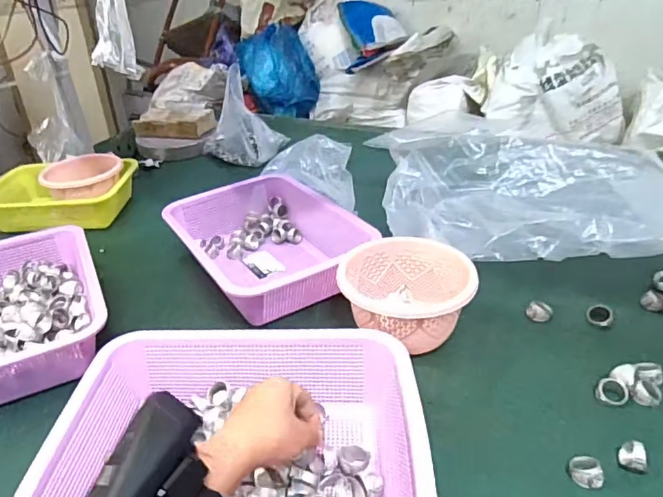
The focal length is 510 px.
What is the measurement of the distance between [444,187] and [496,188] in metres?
0.08

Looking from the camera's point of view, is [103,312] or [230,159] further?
[230,159]

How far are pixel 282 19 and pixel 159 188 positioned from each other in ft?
4.06

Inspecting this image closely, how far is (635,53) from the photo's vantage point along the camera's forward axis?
1.70 metres

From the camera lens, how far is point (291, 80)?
72.61 inches

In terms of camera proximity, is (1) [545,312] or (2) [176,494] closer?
(2) [176,494]

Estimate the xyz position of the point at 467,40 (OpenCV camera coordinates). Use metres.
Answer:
(0.486, -0.761, 1.919)

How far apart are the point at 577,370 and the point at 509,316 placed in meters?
0.10

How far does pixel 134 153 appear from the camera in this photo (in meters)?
1.18

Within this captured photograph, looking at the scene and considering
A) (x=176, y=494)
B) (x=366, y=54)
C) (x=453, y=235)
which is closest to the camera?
(x=176, y=494)

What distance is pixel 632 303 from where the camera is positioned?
0.65m

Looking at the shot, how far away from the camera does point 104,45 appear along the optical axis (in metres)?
0.48

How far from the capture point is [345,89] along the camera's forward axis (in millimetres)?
1884

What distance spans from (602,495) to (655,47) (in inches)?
65.43

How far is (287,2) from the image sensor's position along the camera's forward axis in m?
1.97

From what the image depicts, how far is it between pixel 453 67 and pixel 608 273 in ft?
4.21

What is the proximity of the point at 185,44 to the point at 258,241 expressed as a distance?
1.65m

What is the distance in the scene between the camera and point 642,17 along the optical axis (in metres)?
1.65

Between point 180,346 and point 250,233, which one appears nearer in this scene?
point 180,346

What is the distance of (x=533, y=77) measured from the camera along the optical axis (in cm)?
151.0

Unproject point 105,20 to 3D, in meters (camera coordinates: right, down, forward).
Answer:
(-0.221, -0.223, 0.473)

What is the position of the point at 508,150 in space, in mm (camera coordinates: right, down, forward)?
(301, -170, 920)

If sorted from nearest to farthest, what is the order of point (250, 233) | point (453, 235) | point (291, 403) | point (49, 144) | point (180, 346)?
point (291, 403), point (180, 346), point (453, 235), point (250, 233), point (49, 144)
